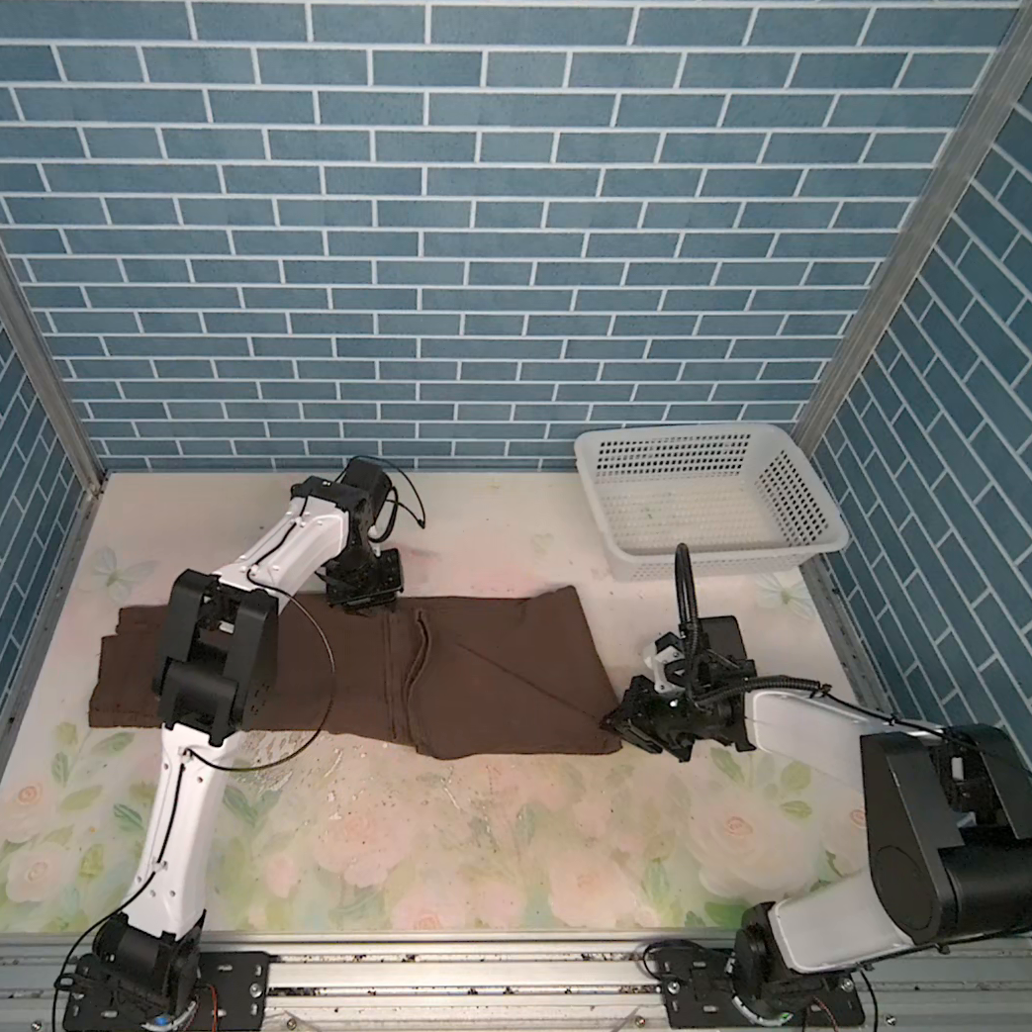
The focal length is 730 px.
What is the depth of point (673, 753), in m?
0.85
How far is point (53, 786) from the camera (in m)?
0.90
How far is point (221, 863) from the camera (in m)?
0.84
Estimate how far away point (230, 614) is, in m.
0.65
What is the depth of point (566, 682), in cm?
97.0
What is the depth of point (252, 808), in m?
0.88
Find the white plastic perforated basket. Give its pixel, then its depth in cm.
(669, 502), 119.9 cm
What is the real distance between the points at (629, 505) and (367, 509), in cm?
55.1
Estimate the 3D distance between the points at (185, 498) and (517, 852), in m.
0.76
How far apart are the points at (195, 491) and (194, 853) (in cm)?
69.2
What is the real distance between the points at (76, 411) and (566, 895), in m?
1.00
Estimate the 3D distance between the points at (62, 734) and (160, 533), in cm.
34.0
